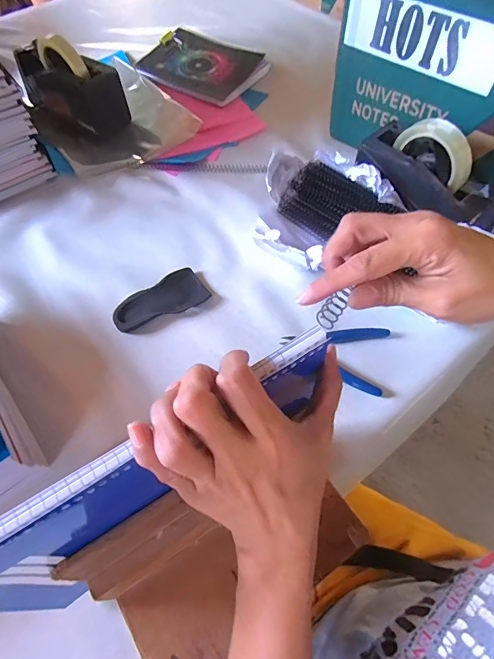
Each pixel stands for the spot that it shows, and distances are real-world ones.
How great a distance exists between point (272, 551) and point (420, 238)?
193mm

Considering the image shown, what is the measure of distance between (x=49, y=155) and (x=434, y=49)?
55.4 cm

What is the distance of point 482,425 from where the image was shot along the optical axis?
119.0cm

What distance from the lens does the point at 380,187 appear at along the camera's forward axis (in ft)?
1.648

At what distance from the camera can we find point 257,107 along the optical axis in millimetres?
710

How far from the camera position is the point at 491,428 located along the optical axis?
1182 mm

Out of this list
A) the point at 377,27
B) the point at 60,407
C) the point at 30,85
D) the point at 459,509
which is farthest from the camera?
the point at 459,509

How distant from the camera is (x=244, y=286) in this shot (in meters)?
0.519

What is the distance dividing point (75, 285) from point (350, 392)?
38.0 centimetres

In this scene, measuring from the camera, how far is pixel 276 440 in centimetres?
20.0

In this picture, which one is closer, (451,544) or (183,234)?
(451,544)

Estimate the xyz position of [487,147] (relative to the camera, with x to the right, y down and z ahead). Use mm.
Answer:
(307, -232, 502)

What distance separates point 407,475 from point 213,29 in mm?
1268

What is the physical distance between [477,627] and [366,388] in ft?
0.761

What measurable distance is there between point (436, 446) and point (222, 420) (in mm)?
1172

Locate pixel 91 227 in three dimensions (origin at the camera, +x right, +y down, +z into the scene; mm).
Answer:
(-229, -150, 579)

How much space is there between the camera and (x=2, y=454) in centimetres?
36.1

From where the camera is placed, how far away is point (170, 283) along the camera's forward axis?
0.506m

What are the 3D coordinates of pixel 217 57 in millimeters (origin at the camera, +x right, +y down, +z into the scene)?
(-57, -523, 756)

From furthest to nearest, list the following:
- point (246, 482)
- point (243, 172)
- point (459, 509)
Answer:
point (459, 509)
point (243, 172)
point (246, 482)

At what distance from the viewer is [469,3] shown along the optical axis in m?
0.424

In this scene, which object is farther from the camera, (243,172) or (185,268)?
(243,172)

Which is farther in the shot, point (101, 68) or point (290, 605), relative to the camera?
point (101, 68)
